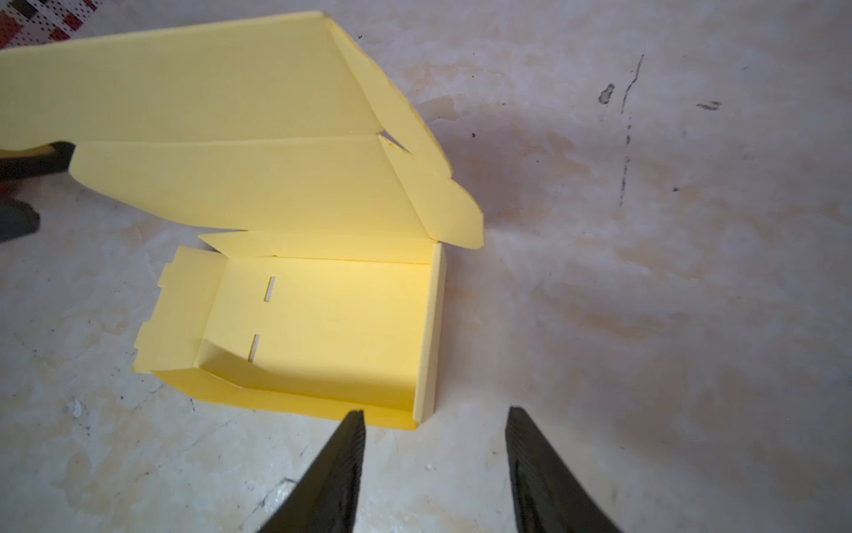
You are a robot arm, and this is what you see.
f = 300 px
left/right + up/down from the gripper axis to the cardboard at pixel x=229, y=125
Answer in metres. 0.075 m left and 0.079 m up.
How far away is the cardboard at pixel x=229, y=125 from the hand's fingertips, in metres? Approximately 0.125 m.
